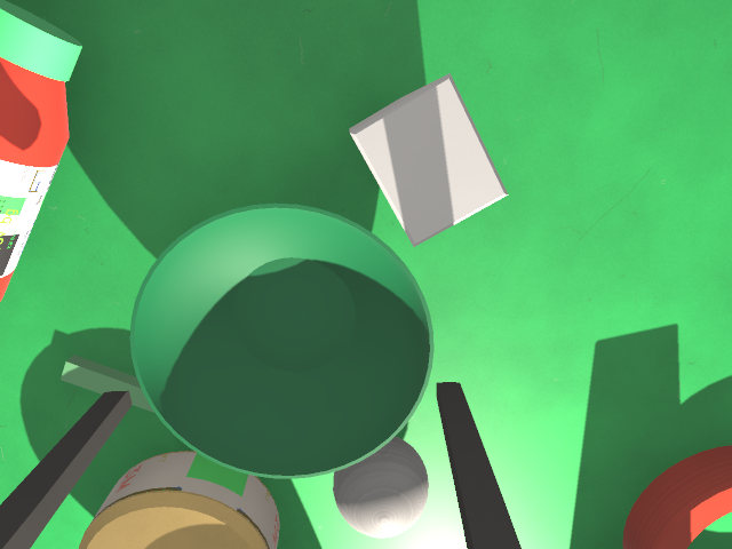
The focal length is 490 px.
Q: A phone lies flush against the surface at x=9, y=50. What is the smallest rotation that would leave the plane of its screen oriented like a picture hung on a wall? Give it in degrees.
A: About 70°
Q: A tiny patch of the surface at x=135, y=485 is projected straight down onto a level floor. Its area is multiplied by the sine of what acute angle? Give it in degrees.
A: About 0°
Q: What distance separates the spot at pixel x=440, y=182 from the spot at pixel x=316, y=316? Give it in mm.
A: About 118 mm
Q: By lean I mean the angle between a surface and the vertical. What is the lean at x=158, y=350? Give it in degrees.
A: About 29°
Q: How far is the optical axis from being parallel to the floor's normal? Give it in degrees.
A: About 17°
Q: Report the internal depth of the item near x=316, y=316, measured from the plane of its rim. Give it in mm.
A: About 35 mm
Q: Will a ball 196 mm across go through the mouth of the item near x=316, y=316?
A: Nope
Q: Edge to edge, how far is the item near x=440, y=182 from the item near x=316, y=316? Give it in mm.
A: About 11 mm
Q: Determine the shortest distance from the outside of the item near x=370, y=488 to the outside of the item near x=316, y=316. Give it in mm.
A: About 13 mm
